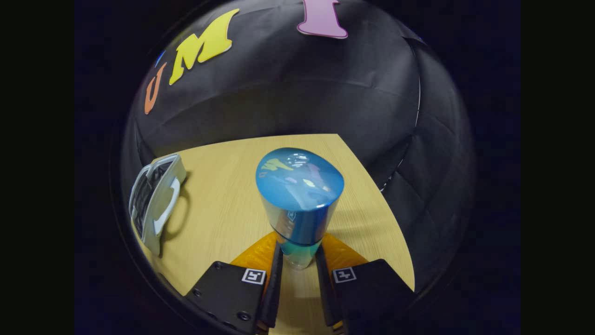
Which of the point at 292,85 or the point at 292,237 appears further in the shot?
the point at 292,85

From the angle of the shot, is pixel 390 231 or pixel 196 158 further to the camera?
pixel 196 158

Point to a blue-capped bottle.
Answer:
(299,199)

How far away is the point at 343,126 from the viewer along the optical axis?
19.31 inches

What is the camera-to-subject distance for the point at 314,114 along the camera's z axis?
0.454 meters

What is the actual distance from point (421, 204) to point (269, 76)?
88.4 cm

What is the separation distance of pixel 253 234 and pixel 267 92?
0.438m

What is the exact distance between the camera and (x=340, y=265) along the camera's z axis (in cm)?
8.0

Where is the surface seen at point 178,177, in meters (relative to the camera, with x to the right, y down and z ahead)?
(-0.318, 0.021, 0.285)

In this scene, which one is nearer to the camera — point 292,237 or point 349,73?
point 292,237

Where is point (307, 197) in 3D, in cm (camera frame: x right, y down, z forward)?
(0.4, 1.3, 6.1)

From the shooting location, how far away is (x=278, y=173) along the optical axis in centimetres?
7.1

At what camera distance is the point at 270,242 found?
0.116 metres

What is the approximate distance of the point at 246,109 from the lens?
0.426 m

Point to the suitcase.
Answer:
(155, 205)

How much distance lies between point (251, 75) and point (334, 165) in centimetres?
39.5

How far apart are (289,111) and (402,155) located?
1.944 feet

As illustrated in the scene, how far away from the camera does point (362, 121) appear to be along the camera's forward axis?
1.568ft

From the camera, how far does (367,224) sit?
21.2cm
